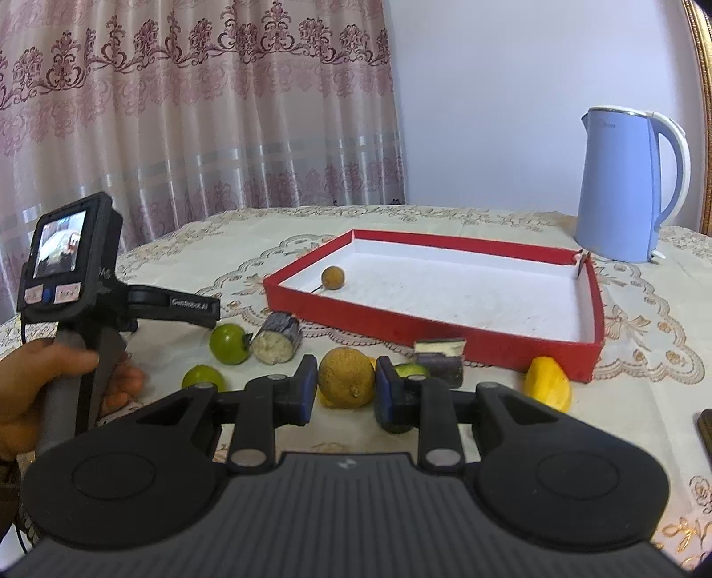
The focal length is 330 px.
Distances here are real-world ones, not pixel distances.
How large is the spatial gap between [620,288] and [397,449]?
33.2cm

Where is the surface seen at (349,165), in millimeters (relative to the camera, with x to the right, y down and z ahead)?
(18, -474, 1300)

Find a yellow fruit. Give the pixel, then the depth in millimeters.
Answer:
[548,382], 171 millimeters

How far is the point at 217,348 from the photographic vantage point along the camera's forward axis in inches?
9.92

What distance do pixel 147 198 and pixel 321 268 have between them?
742 mm

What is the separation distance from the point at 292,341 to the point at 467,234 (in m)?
0.368

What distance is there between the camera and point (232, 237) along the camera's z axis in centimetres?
62.1

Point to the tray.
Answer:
(400, 324)

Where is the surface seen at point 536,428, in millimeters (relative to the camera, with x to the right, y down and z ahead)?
(42, 33, 59)

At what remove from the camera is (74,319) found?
0.153 m

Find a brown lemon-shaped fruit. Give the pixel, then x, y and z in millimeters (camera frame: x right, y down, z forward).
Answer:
[346,378], at (0, 39, 129)

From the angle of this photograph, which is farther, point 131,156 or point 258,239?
point 131,156

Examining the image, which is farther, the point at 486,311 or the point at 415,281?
the point at 415,281

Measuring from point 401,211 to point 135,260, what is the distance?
1.808ft

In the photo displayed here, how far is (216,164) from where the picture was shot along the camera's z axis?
0.980m

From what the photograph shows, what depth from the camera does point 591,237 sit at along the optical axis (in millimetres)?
399

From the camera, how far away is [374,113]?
50.42 inches

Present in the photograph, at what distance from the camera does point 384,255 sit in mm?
443

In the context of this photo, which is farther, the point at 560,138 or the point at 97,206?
the point at 560,138

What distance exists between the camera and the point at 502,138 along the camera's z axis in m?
1.042
